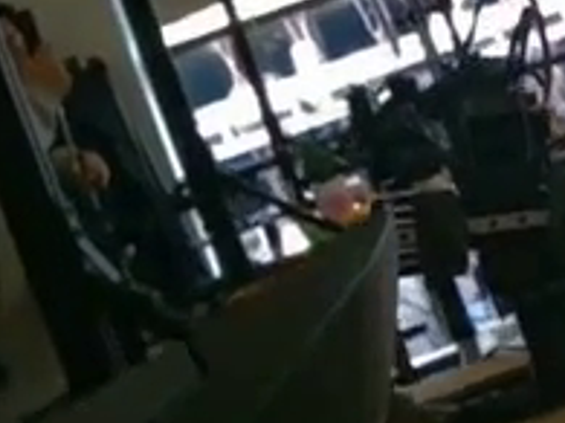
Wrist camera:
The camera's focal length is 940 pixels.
Along the camera's viewing axis, point column 15, row 169 is 0.82 m out.
Point column 354, row 354 is at a depth of 0.09 m.
Between point column 279, row 386 and point column 363, row 267, the one that lies farther from the camera is point column 363, row 267.
The direct distance between point column 15, row 169 and point column 317, row 357 works out to 0.78 m.
Between point column 317, row 357 and point column 505, row 123, the nearer to the camera turns out to be point column 317, row 357.
Seen from the camera, point column 311, row 380 lies at a depth of 0.07 m.
The distance from point column 279, row 386 to point column 363, row 267 is 0.02 m.
